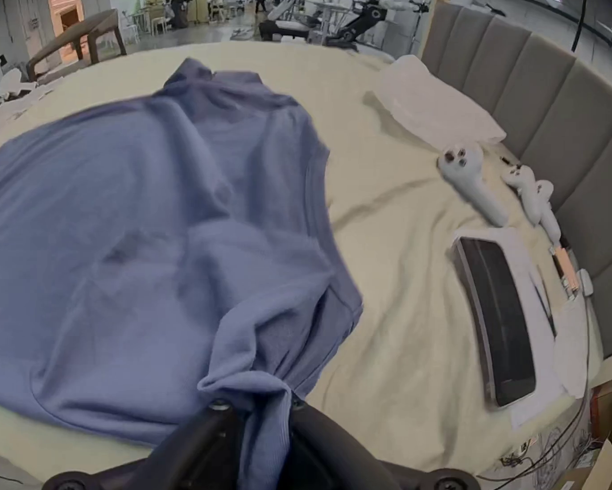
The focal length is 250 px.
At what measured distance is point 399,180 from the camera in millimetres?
288

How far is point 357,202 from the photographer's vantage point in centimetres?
24.8

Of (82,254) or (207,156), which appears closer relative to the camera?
(82,254)

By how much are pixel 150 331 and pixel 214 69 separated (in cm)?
56.8

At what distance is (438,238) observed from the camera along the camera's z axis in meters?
0.242

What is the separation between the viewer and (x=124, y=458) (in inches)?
3.29

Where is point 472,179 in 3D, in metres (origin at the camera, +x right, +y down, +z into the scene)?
(0.229, -0.094, 0.298)

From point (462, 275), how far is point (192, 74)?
0.441 meters

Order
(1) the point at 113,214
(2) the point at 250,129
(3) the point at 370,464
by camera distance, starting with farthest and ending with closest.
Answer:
(2) the point at 250,129
(1) the point at 113,214
(3) the point at 370,464

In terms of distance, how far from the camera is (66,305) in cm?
12.3

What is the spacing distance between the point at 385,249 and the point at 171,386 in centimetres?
19.3

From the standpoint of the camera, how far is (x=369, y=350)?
160 millimetres

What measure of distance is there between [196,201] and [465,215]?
1.004 feet

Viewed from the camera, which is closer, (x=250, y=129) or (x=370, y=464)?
(x=370, y=464)

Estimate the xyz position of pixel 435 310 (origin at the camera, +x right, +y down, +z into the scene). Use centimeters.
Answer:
(10.9, 5.0, 19.0)

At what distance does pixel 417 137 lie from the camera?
0.379m

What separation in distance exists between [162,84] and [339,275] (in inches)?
20.10

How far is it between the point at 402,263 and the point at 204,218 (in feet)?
0.564

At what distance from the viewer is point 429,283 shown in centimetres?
20.5

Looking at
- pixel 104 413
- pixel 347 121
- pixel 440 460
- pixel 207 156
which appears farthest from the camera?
pixel 347 121

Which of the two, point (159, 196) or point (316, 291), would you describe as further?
point (159, 196)

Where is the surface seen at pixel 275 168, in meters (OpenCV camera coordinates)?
(-0.028, -0.076, 0.244)

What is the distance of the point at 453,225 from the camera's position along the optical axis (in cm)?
26.3
